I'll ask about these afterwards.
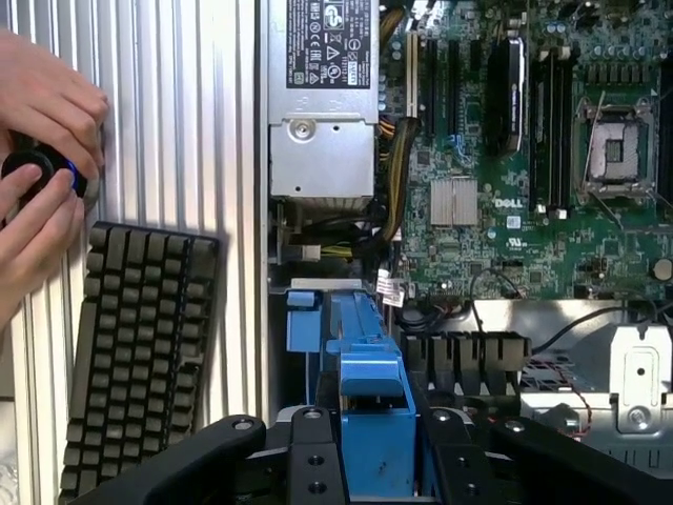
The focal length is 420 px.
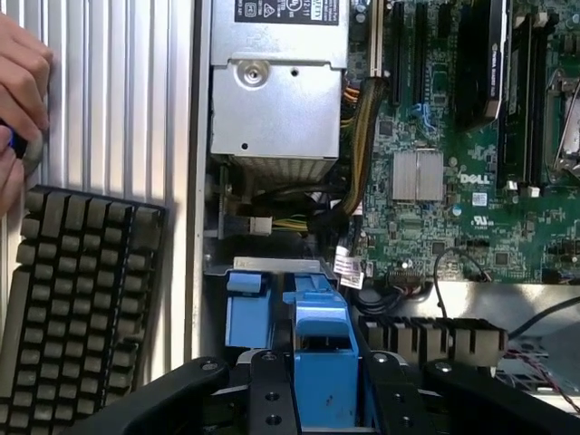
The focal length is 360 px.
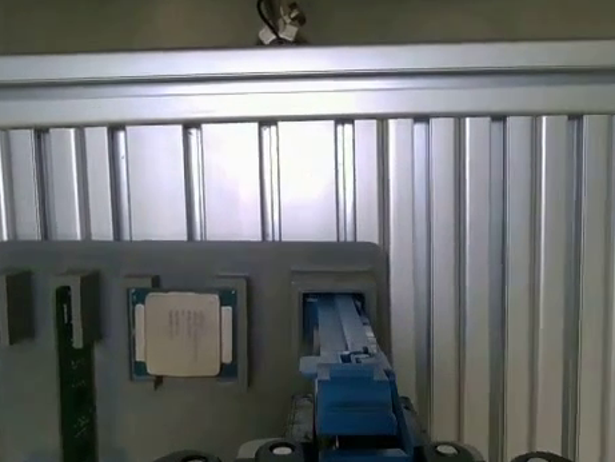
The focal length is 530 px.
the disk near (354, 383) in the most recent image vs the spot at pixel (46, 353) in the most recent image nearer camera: The disk near (354, 383) in the most recent image.
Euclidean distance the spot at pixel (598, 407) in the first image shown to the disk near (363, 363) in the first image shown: 0.29 metres.
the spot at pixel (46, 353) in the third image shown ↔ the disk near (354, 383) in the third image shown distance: 0.21 metres.
